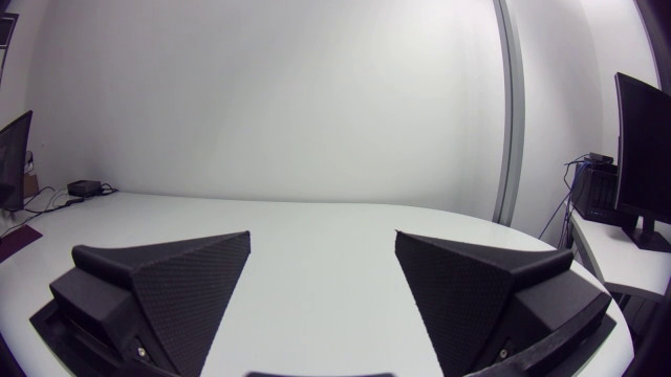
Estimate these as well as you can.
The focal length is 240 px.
1. Estimate depth: pixel column 405, row 207. Tell me briefly.
Roughly 75.6 cm.
2. From the camera's point of view, which is nearer: pixel column 301, row 268 or pixel column 441, row 287? Tell me briefly.
Pixel column 441, row 287, I think.
3. Of the two, pixel column 211, row 363 and pixel column 243, row 301, which one is farther back? Answer in a sentence.
It's pixel column 243, row 301.
4. Tell me the distance between pixel column 211, row 363 and pixel column 243, row 301. Tell me briefly.
approx 12.8 cm
5. What's the depth of pixel column 421, row 241 in this frame? Tell me briefly.
Depth: 8.3 cm.
